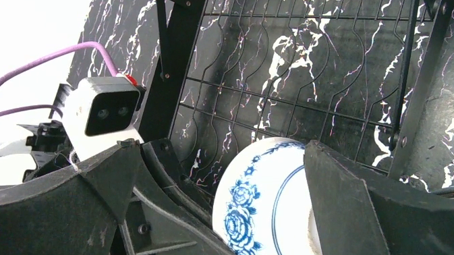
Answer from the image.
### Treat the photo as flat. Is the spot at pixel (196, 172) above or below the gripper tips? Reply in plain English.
The spot at pixel (196, 172) appears below the gripper tips in the photo.

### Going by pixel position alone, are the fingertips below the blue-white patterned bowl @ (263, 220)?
No.

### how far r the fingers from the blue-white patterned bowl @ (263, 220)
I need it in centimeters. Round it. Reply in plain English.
Straight-line range from the fingertips to the blue-white patterned bowl: 6 centimeters.

